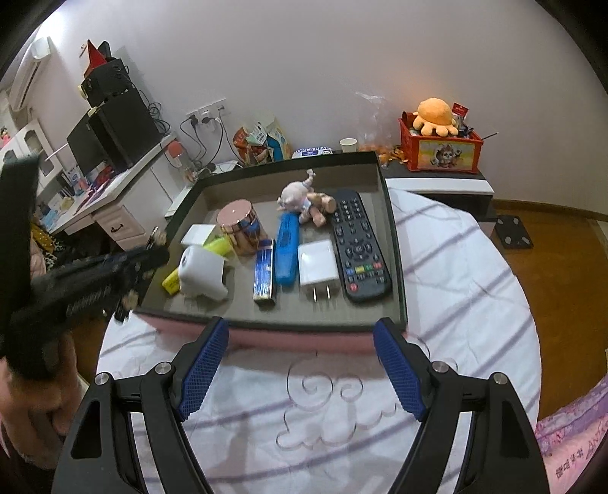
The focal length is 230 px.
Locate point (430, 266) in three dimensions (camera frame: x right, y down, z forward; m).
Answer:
(0.134, 0.006, 0.215)

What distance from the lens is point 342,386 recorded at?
171 mm

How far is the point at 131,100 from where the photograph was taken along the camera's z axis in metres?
0.714

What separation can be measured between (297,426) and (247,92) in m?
1.158

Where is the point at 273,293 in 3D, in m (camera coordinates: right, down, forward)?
(-0.026, 0.032, 0.231)

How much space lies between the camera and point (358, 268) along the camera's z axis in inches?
8.65

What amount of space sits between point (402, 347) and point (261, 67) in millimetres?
1108

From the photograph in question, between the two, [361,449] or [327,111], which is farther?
[327,111]

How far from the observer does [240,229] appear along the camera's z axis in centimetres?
25.3

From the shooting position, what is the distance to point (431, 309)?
0.189m

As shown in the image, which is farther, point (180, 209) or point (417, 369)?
point (180, 209)

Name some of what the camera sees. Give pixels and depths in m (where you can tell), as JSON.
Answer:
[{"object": "white striped cloth", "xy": [456, 266], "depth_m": 0.205}, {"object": "remote", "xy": [359, 247], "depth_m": 0.232}, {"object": "small plush pig", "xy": [304, 200]}, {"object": "orange plush", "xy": [434, 115], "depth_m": 0.644}, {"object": "paper cup", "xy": [348, 144], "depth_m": 0.893}]

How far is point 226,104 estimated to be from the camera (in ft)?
2.957

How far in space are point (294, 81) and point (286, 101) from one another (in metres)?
0.104

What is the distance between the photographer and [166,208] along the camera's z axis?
1026 mm

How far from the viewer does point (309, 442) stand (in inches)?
5.75

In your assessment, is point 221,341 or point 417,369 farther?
point 221,341
